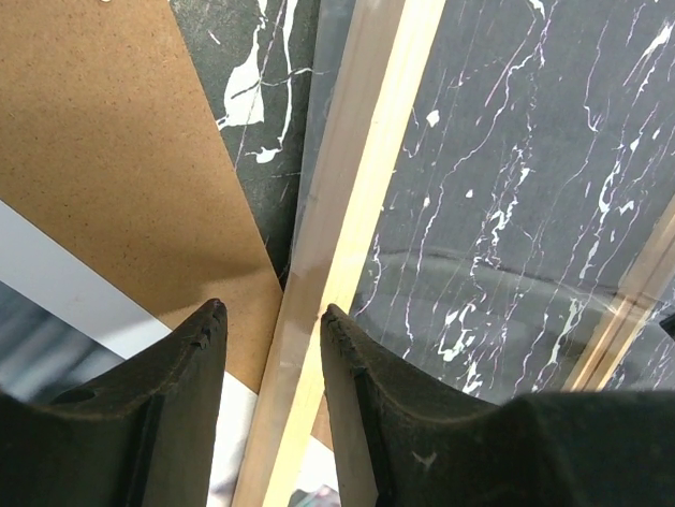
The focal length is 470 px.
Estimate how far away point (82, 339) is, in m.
0.140
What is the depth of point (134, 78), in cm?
11.4
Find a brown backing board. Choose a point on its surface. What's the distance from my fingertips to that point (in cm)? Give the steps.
Where the fingertips would meet: pixel (271, 309), depth ≈ 14.9 cm
Brown backing board: pixel (39, 82), depth ≈ 10.4 cm
Ahead = object depth − fingertip depth = 10.4 − 14.9 = -4.5 cm
Right of the fingertips ≈ -5.2 cm
Down from the fingertips ≈ -5.6 cm
Distance = √(ahead² + right² + down²) = √((-4.5)² + (-5.2)² + (-5.6)²) = 8.9 cm
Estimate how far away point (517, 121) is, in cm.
20.1
